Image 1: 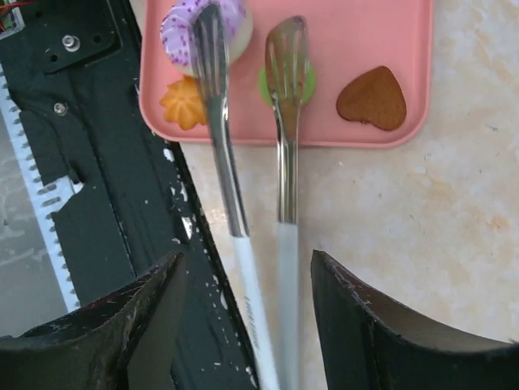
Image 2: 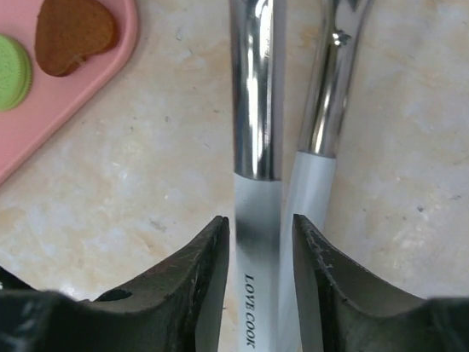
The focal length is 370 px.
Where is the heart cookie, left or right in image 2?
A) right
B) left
B) left

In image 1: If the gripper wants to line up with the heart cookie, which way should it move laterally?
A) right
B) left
A) right

